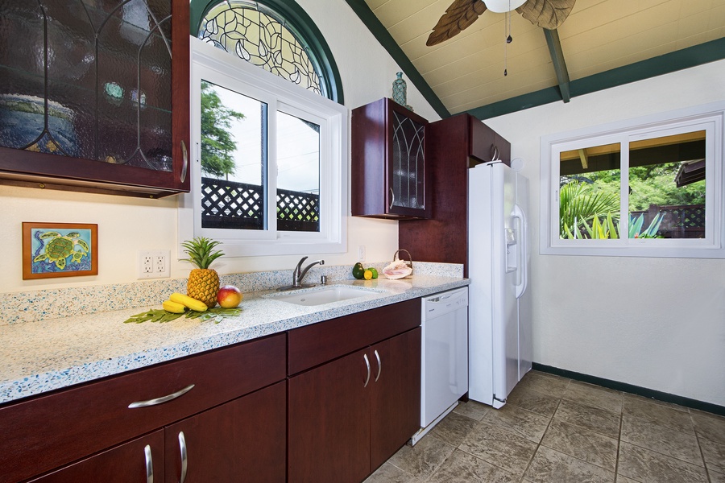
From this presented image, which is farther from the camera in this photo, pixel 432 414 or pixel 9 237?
pixel 432 414

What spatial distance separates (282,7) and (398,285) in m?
1.91

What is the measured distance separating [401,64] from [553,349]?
298cm

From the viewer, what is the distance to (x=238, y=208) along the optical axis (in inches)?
72.4

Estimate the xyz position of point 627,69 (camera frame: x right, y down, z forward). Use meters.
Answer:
(2.18, -1.41, 2.61)

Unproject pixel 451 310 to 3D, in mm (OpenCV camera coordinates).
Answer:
(610, 472, 2176)

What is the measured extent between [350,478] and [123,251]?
1395 millimetres

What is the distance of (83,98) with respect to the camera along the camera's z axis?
951 millimetres

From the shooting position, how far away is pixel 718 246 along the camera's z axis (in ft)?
7.63

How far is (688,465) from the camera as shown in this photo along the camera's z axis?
68.9 inches

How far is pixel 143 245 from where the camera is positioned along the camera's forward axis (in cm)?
136

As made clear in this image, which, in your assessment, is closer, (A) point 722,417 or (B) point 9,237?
(B) point 9,237

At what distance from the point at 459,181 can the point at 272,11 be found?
5.61ft

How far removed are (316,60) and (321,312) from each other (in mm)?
1873

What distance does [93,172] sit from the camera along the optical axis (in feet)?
3.18

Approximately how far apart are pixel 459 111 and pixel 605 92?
1.27m

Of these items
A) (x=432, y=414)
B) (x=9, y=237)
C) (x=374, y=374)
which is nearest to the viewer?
(x=9, y=237)

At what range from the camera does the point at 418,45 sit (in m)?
2.74

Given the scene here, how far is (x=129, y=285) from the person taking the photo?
4.22 ft

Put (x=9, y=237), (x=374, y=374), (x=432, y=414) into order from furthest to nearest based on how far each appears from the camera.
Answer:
(x=432, y=414), (x=374, y=374), (x=9, y=237)

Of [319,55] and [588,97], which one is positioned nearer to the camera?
[319,55]

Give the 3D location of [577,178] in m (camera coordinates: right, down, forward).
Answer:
(2.01, -0.59, 2.96)

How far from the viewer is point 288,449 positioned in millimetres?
1176
